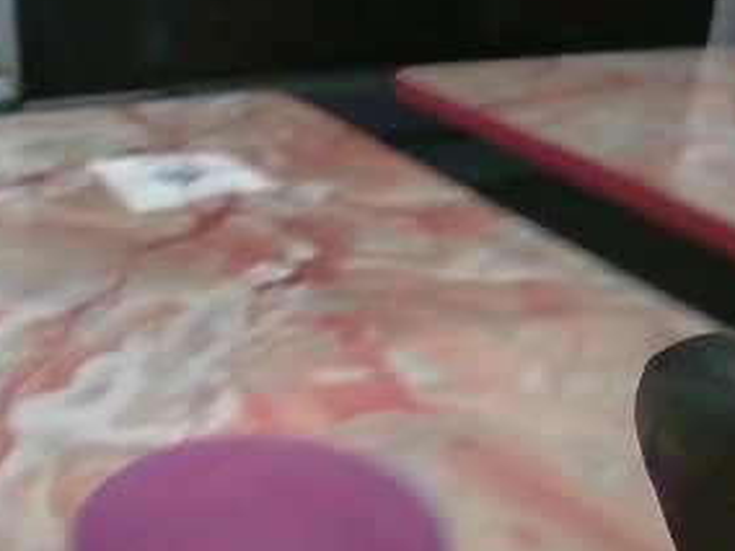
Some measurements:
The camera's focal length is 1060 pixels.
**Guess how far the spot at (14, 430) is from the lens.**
The depth is 15.3 in.

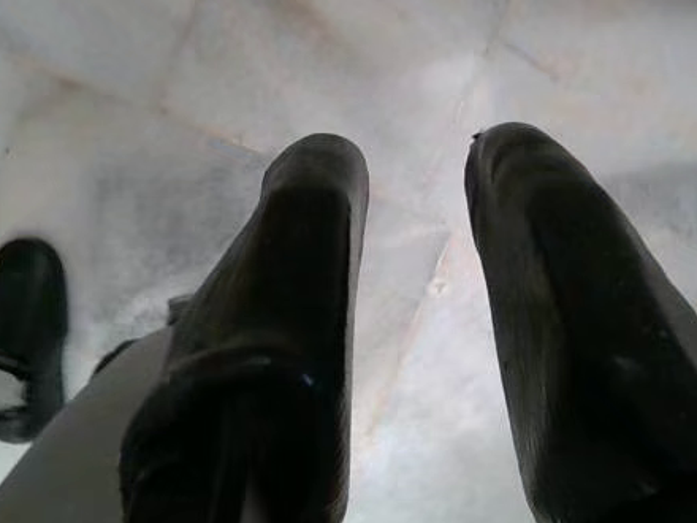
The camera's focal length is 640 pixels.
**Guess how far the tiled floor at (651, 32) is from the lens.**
The depth is 24.9 in.

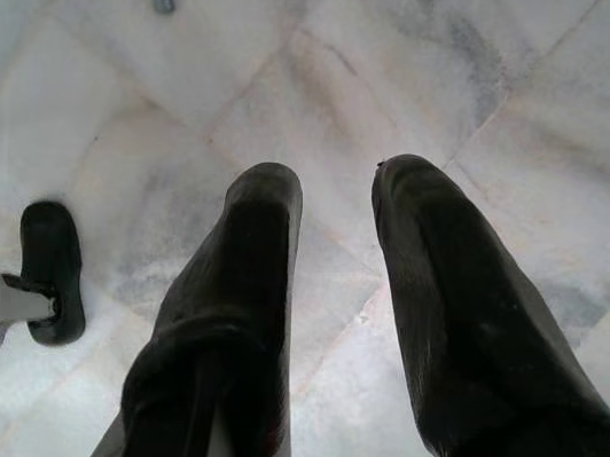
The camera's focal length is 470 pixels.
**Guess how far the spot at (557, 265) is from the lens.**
The depth is 26.1 in.

